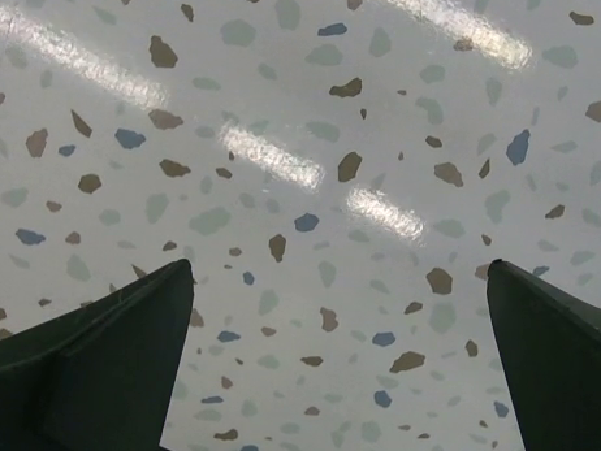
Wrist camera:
What's the camera's distance to the spot at pixel (454, 437)? Measure in cm. Just the number. 37.9
What's the camera's distance to the spot at pixel (484, 130)? Measure in cm. Just the number. 29.5
What's the camera's distance to the spot at pixel (56, 11)? Measure in cm. Just the number. 30.0
